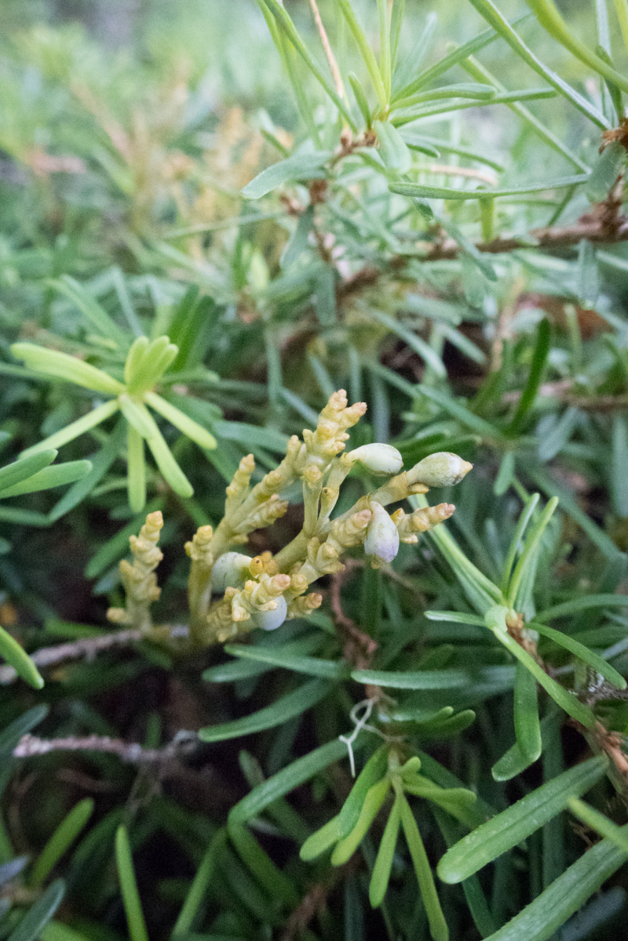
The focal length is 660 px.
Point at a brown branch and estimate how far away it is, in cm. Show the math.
Position in the image: (105, 745)
Edge pixels: (15, 747), (190, 749)
Span in the image = sqrt((190 - 15)**2 + (749 - 747)**2) = 175 px
Physical span ~ 1.7 cm
Depth = focal length * physical span / span in the image = 660 * 1.7 / 175 = 6.4 cm
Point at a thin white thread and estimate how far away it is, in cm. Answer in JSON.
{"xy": [358, 728], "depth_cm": 5.4}
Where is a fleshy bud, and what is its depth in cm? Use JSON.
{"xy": [439, 470], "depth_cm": 4.6}
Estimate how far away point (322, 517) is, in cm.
4.9
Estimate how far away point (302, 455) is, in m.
0.05
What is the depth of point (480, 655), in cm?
5.9
